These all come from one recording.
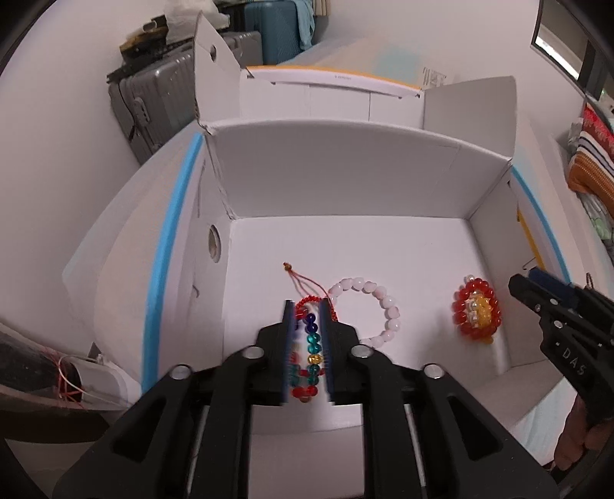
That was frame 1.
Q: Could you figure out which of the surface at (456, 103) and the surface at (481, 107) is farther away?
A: The surface at (456, 103) is further away.
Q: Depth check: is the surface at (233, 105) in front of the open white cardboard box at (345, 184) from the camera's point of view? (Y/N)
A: N
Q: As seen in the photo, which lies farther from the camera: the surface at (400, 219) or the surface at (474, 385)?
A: I'd go with the surface at (400, 219).
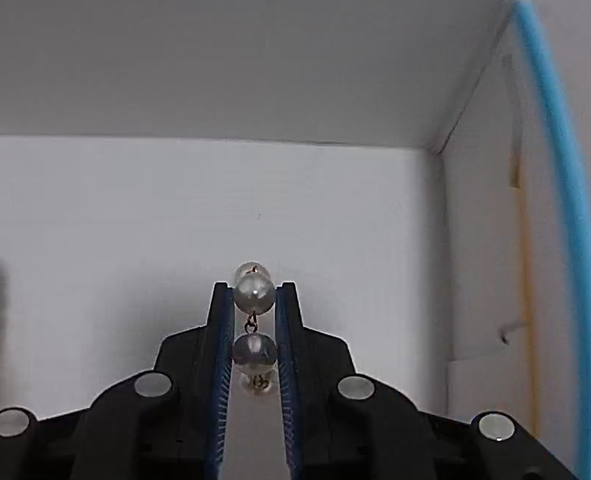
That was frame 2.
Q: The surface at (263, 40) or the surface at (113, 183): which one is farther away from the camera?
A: The surface at (113, 183), I'd say.
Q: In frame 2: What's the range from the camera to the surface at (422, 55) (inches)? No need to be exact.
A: 7 inches.
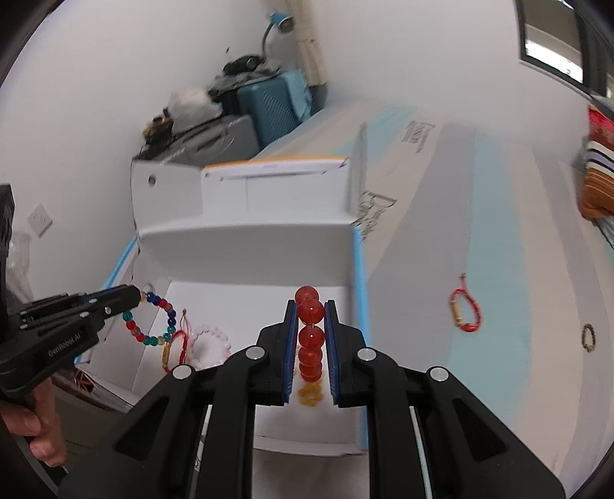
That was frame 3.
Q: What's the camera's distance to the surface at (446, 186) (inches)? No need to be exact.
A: Around 21 inches.
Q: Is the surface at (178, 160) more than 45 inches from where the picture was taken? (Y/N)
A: N
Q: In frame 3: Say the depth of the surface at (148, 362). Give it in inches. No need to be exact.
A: The surface at (148, 362) sits about 11 inches away.
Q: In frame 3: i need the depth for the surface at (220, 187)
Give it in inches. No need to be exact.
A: About 20 inches from the camera.
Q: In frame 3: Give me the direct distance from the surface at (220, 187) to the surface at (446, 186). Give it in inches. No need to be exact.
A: Straight line: 22 inches.
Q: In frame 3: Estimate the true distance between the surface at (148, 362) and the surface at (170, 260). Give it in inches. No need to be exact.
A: It's about 7 inches.
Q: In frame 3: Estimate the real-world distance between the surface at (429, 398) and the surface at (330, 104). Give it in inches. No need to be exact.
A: Straight line: 52 inches.
